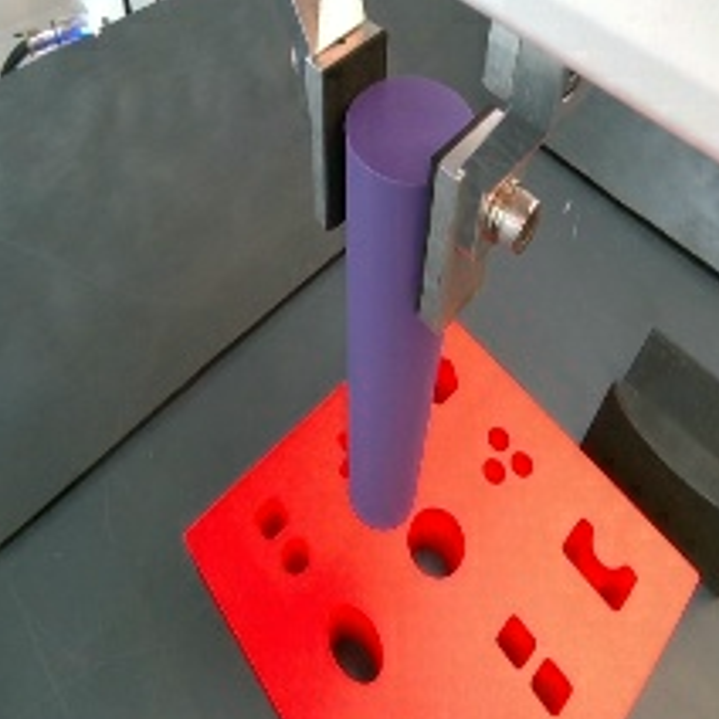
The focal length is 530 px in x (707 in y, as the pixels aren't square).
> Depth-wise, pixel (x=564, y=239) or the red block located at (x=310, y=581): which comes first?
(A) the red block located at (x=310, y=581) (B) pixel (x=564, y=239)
A
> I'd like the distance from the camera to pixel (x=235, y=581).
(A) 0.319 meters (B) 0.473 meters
A
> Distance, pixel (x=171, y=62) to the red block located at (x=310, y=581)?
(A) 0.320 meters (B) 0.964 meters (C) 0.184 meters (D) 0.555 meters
A
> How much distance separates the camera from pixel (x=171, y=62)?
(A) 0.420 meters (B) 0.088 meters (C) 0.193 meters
A
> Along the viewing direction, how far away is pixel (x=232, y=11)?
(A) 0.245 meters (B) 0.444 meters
B
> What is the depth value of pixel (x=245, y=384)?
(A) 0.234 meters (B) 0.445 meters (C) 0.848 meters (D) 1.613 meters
B
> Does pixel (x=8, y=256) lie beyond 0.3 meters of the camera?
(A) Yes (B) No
A
